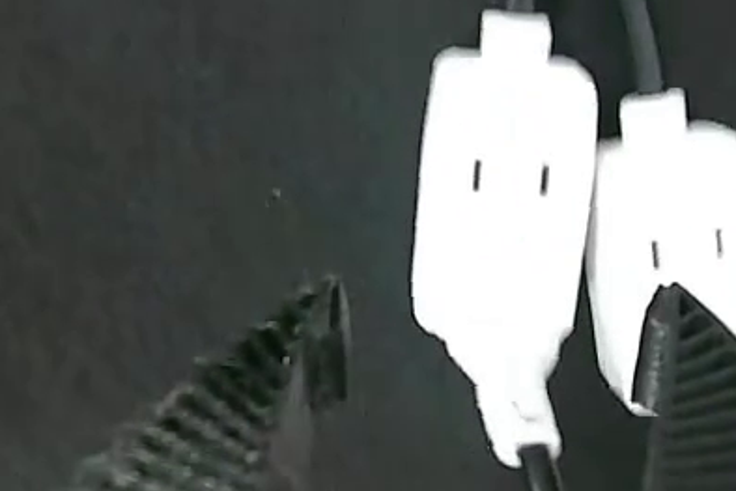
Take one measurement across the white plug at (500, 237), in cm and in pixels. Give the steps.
Physical span ≈ 3.0 cm
Edge pixels: (415, 228), (584, 246)
Apparent span = √((584 − 415)² + (246 − 228)²) = 170 px
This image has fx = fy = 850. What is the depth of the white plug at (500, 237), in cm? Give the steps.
Distance = focal length × physical span / apparent span = 850 × 3.0 / 170 = 15.0 cm
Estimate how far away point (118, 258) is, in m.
0.172
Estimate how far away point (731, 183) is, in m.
0.153
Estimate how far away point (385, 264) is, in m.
0.174
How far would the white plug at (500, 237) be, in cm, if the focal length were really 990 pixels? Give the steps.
Distance = focal length × physical span / apparent span = 990 × 3.0 / 170 = 17.5 cm
